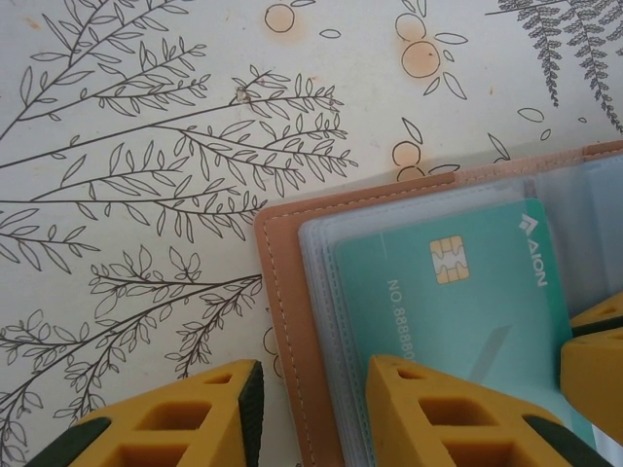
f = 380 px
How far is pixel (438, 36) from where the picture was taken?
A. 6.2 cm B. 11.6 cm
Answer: B. 11.6 cm
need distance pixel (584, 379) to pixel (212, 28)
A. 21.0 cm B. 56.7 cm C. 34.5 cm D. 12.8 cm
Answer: D. 12.8 cm
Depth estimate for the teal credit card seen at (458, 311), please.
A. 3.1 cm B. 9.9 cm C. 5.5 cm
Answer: B. 9.9 cm
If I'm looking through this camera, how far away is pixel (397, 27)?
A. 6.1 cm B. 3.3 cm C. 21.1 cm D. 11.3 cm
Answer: D. 11.3 cm
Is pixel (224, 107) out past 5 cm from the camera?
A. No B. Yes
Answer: B. Yes
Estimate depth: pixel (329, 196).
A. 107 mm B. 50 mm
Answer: A. 107 mm
